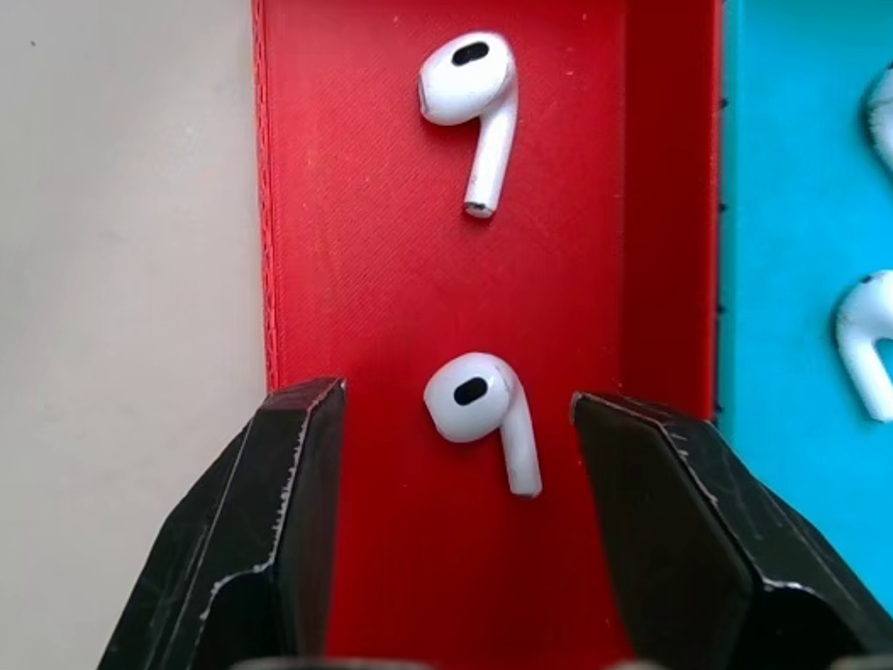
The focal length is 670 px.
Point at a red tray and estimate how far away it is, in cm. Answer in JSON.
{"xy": [587, 285], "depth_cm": 13.6}
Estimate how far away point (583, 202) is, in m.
0.14
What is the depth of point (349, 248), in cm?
12.9
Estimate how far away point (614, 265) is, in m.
0.14
